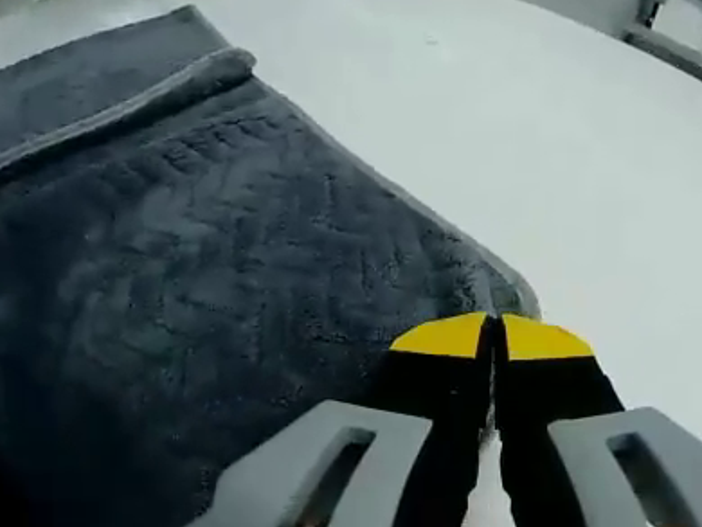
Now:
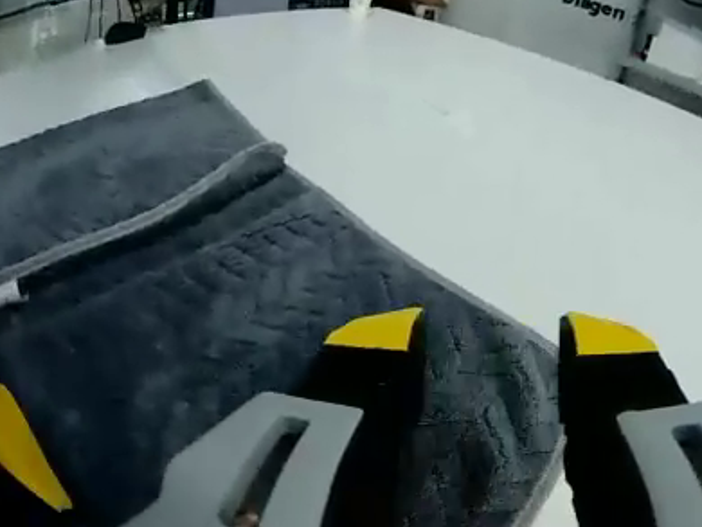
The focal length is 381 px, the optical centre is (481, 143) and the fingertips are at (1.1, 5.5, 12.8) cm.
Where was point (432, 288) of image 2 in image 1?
[380, 194]
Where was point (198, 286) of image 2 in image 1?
[139, 178]
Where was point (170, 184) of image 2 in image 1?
[134, 89]
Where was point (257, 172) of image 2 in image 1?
[221, 78]
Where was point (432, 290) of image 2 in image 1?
[380, 196]
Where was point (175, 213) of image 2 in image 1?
[133, 112]
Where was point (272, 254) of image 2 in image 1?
[219, 151]
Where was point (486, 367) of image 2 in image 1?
[428, 286]
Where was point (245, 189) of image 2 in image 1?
[207, 94]
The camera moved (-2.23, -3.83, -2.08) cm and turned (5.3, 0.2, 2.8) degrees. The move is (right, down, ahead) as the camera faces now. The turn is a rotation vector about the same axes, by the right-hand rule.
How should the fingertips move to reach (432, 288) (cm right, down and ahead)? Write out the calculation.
Match in image 1: (380, 194)
Lens distortion: too large to triangulate
Depth by eye ≈ 20.9 cm
Right of the camera ≈ -2.8 cm
Down from the camera ≈ 8.5 cm
From the fingertips = (right, down, depth) - fingertips = (-2.8, 8.5, 20.9) - (1.1, 5.5, 12.8) = (-3.9, 3.0, 8.1) cm
Would closing now pinch that exact spot? no
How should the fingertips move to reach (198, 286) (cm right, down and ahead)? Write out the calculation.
Match in image 1: (139, 178)
Lens distortion: too large to triangulate
Depth by eye ≈ 15.3 cm
Right of the camera ≈ -15.3 cm
Down from the camera ≈ 7.8 cm
From the fingertips = (right, down, depth) - fingertips = (-15.3, 7.8, 15.3) - (1.1, 5.5, 12.8) = (-16.4, 2.3, 2.5) cm
Would closing now pinch that exact spot? no
